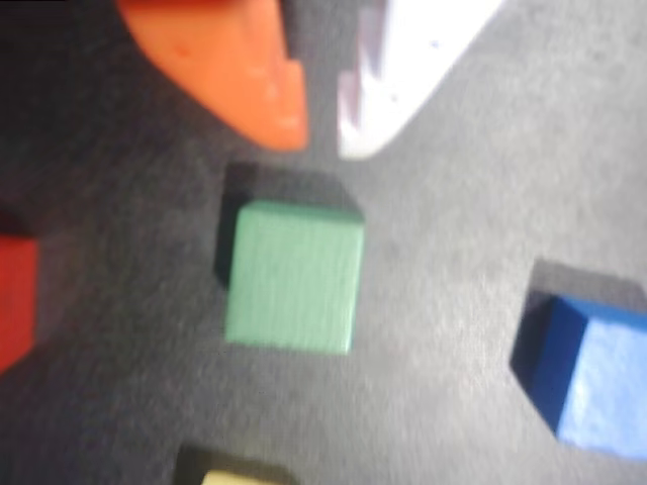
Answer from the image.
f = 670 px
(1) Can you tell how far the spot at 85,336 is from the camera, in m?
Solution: ~0.15 m.
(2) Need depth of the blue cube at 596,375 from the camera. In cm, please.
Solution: ~13 cm.
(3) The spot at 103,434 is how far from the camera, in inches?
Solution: ~6 in.
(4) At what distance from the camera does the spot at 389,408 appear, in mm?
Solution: ~155 mm.
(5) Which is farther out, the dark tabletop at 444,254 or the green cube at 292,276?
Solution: The dark tabletop.
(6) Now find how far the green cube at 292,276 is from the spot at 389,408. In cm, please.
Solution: ~5 cm.
